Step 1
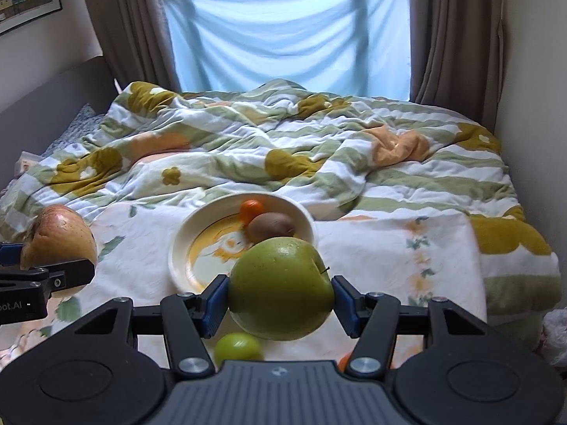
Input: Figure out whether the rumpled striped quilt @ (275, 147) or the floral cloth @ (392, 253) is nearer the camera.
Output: The floral cloth.
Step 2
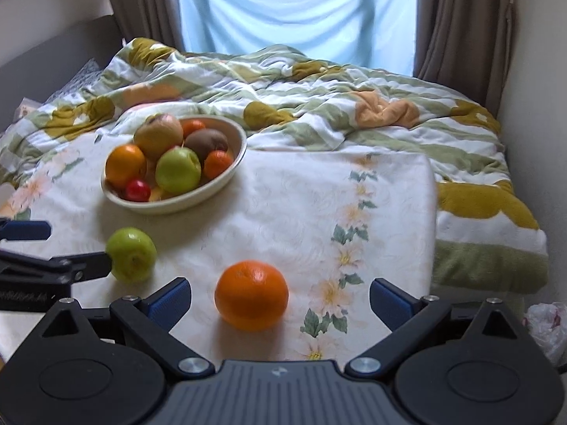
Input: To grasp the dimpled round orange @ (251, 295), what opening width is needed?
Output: 5.6 centimeters.
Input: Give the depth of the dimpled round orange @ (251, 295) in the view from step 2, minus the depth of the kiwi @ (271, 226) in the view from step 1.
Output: -16.9 centimeters.
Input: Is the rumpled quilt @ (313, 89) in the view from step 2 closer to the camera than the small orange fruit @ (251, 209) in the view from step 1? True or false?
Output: False.
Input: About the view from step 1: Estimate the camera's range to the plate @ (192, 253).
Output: 39.6 centimeters.
